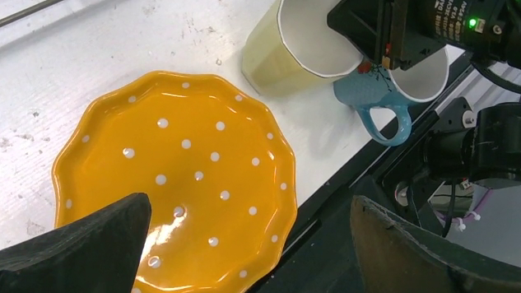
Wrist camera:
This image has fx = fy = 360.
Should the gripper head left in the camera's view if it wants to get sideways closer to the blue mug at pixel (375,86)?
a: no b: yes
a
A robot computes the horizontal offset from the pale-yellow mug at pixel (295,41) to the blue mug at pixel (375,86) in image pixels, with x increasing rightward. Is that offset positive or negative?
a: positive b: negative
a
